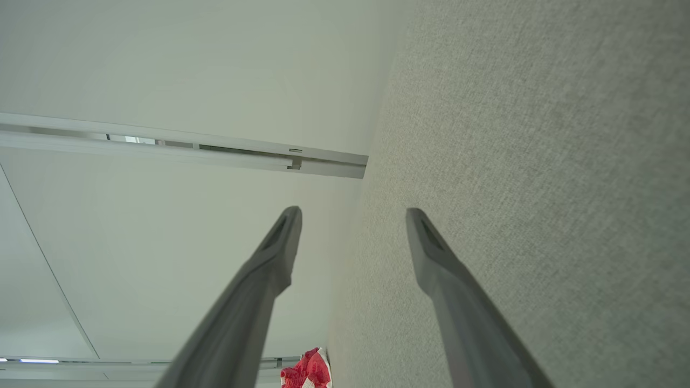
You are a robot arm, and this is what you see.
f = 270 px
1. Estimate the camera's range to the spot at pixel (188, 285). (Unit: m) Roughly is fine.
Maybe 0.92 m.
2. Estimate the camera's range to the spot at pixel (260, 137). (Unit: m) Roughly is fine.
Maybe 0.71 m.
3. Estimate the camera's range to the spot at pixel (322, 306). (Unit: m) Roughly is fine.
Maybe 1.07 m.
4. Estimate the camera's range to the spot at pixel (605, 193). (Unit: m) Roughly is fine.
Maybe 0.10 m.
